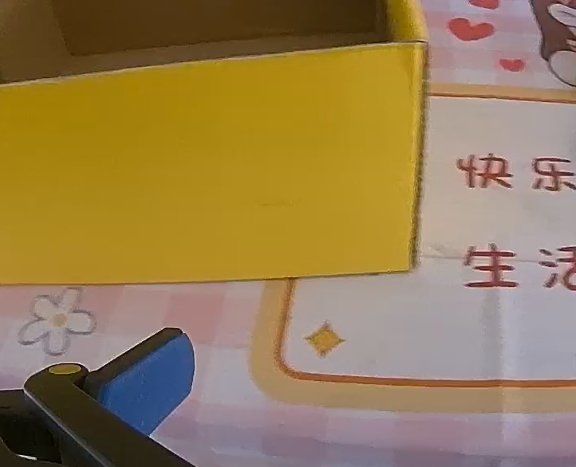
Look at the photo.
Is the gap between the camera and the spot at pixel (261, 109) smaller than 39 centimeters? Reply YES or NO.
YES
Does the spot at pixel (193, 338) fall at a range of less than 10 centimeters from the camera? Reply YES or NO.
NO
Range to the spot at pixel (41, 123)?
20.4 centimeters
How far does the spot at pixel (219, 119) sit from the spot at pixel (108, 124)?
4.1 centimeters
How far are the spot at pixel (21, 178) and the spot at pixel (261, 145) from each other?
10.4 centimeters
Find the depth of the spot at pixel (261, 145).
20.9 centimeters
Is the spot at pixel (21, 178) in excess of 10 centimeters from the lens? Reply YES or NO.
YES
